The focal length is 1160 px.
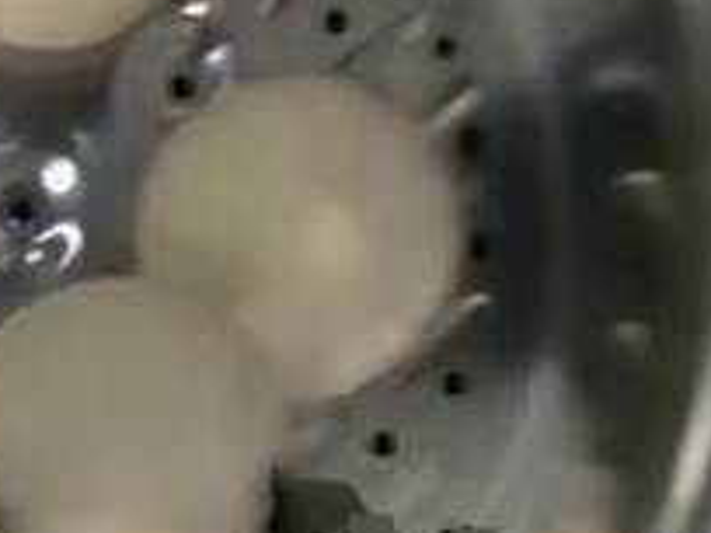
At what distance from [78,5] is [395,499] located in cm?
14.5

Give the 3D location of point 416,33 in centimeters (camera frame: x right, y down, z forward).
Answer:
(1.4, -6.0, 30.5)

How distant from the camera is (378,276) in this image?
26.2cm

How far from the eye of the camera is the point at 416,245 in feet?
0.870

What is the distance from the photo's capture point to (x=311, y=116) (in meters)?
0.262

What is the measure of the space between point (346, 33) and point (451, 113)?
3.4cm

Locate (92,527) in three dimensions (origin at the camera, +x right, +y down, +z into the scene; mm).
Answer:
(-48, 48, 207)

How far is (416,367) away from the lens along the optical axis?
11.99 inches

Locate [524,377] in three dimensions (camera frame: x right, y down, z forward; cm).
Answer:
(4.0, 2.8, 30.9)

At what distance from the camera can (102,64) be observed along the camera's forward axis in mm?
282

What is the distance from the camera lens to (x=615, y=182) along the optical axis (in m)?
0.282

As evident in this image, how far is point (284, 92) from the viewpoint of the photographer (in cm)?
26.8

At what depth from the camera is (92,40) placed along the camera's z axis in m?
0.271

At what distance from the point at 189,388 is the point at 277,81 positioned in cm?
8.5

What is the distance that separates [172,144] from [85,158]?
0.97 inches

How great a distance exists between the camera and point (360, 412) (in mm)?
300

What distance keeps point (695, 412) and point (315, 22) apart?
4.97 inches
